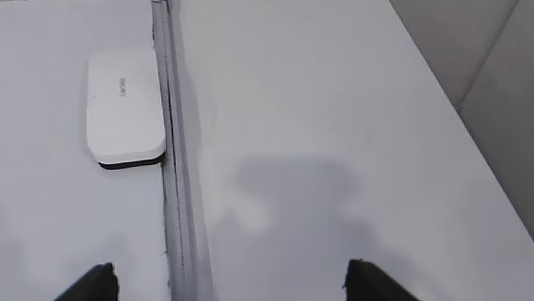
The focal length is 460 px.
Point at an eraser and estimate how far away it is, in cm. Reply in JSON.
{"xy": [123, 104], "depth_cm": 38.5}
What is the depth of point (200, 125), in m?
0.43
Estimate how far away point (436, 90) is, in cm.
45.9
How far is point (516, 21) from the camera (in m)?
0.45
